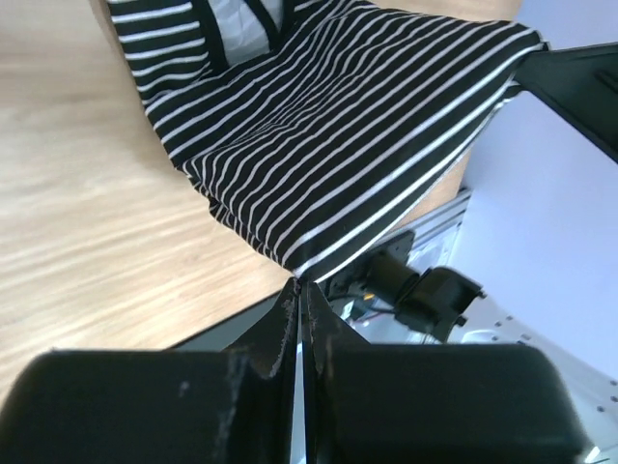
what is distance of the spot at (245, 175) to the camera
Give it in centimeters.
18.8 cm
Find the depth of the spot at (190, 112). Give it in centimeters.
22.7 cm
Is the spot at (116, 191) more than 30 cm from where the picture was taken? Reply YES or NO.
NO
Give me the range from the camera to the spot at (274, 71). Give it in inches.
9.4 in
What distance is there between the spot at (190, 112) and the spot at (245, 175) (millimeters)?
71 mm
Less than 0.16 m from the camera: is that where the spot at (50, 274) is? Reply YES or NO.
NO
